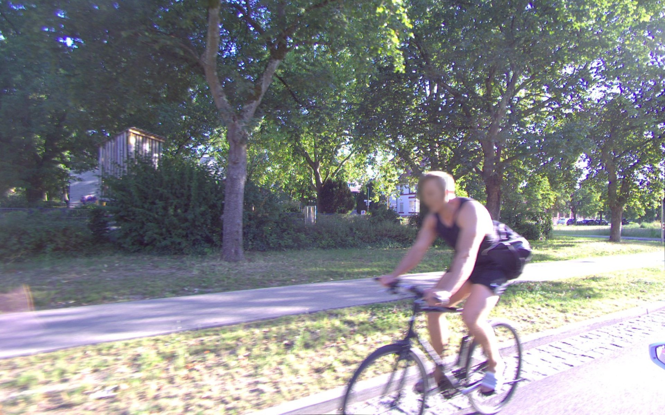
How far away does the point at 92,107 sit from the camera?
9.03 meters

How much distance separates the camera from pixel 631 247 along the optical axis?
48.6 ft

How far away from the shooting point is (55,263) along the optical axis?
6.94 meters

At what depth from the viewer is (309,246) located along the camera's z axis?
10479mm

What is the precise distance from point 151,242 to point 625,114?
1953cm

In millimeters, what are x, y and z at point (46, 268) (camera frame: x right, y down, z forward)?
(-5381, 1047, 6360)

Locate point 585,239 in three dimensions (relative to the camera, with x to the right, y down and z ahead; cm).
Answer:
(1188, 134, 1616)

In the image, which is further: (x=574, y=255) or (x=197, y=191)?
(x=574, y=255)

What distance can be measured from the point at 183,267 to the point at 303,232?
16.5 feet

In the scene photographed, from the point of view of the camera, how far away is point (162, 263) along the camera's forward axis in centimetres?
710

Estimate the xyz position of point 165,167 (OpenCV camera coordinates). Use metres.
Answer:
(-4.71, -1.12, 9.46)

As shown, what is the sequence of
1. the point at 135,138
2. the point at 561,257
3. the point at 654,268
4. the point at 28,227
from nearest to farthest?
1. the point at 28,227
2. the point at 654,268
3. the point at 561,257
4. the point at 135,138

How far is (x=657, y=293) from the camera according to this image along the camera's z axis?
6637 mm

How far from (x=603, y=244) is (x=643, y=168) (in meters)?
7.11

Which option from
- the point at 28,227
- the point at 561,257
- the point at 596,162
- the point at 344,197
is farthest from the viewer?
the point at 344,197

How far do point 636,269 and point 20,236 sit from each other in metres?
14.9

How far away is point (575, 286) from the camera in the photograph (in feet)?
22.9

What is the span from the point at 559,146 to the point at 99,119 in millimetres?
12822

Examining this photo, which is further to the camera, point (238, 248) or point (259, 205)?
point (259, 205)

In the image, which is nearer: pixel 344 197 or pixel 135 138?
pixel 135 138

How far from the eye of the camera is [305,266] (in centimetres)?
767

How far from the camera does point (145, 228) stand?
8.57 m

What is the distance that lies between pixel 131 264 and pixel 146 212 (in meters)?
1.79
